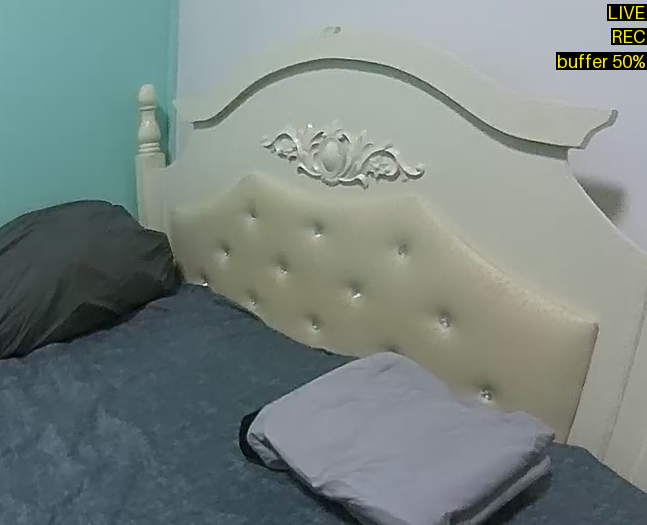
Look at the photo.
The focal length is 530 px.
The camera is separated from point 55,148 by 1176 mm.
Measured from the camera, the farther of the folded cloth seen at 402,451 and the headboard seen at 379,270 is the headboard.
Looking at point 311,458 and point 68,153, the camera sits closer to point 311,458.
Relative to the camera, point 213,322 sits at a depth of 1132 mm.
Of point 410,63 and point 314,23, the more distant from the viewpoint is point 314,23.
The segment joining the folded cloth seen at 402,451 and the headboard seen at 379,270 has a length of 427 mm.
